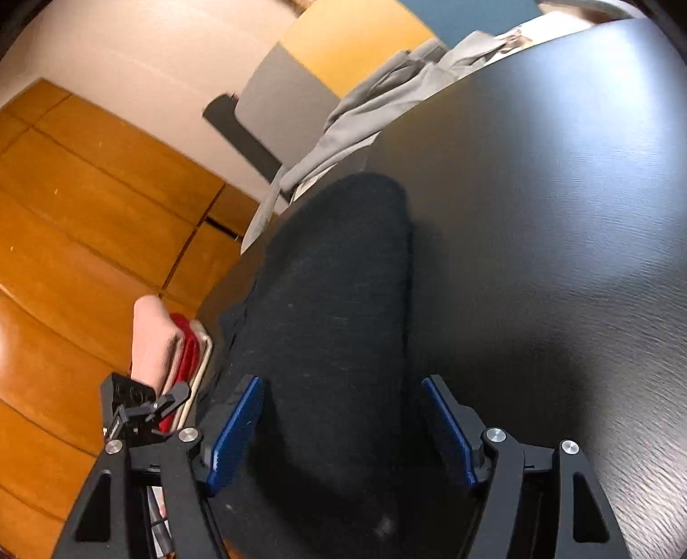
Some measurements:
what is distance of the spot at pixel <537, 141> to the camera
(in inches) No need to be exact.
6 inches
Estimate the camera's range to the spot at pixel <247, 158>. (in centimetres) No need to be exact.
115 centimetres
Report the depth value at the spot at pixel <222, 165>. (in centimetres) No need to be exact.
140 centimetres
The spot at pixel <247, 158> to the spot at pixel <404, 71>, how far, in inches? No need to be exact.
33 inches
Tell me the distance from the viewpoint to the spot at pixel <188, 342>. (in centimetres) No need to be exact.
45 centimetres
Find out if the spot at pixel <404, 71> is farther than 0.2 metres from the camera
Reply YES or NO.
YES
